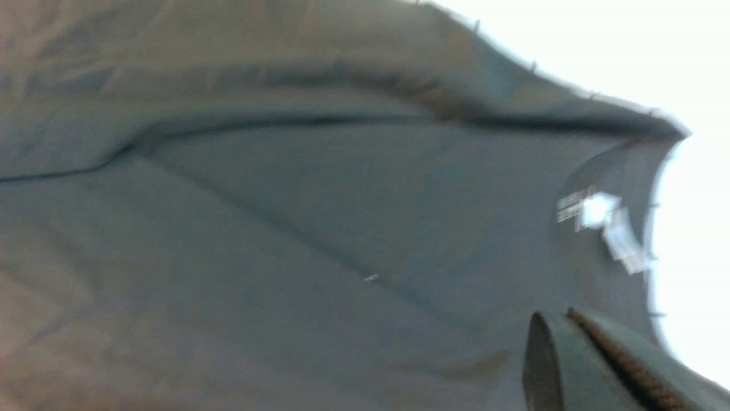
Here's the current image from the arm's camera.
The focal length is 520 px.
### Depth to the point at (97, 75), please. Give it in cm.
The depth is 35.5 centimetres.

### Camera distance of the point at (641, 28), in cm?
Maybe 40.2 centimetres.

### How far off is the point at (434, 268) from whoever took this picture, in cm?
The camera is 34.2 centimetres from the point at (434, 268).

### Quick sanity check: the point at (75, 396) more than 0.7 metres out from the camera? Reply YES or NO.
NO

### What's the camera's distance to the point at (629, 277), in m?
Depth: 0.348 metres.

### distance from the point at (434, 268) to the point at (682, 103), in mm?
Roughly 227 millimetres in a straight line.

